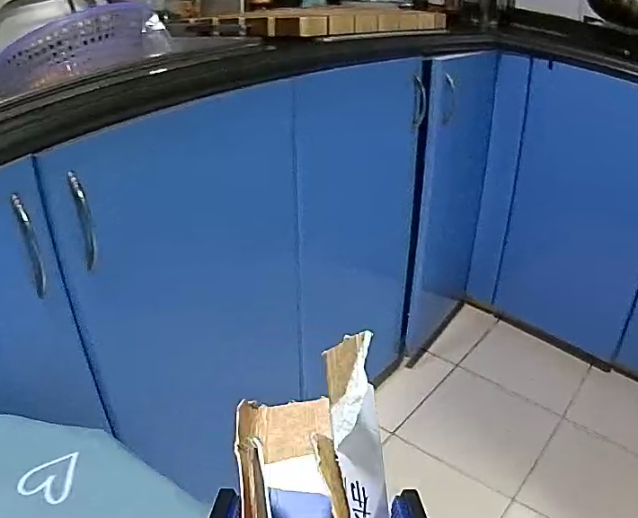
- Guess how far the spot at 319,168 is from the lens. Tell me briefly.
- Roughly 83.4 cm.
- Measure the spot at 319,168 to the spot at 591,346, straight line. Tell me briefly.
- Close to 93.7 cm.
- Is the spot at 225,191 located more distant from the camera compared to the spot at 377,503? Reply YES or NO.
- YES
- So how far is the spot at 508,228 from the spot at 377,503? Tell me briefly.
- Roughly 137.0 cm in a straight line.
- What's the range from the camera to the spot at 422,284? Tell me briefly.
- Maybe 125.4 cm.
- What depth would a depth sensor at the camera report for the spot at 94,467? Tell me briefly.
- Depth: 33.5 cm.
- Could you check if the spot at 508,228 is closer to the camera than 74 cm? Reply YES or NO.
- NO
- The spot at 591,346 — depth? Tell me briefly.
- 132.9 cm or so.
